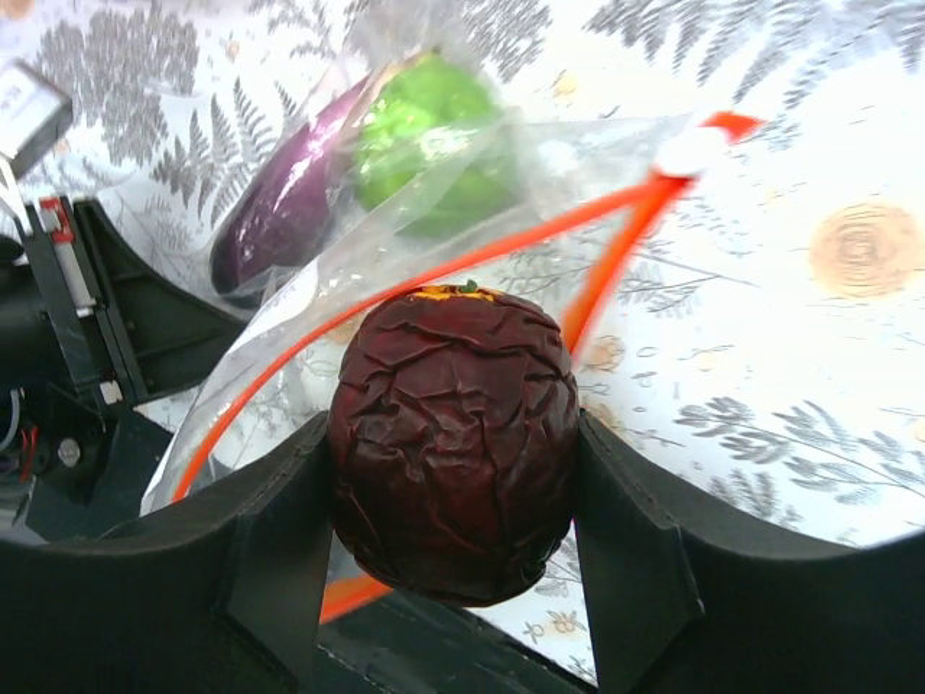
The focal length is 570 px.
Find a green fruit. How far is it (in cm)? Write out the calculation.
Position in the image: (431, 97)
Opposite edges: (369, 113), (513, 195)
Size in pixels = √((513 − 369)² + (195 − 113)²) = 166 px
Actual size ≈ 7.2 cm
Distance from the camera = focal length × actual size ÷ size in pixels = 570 × 7.2 ÷ 166 = 24.7 cm
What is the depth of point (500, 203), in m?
0.253
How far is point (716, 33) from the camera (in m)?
0.255
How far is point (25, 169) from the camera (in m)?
0.264
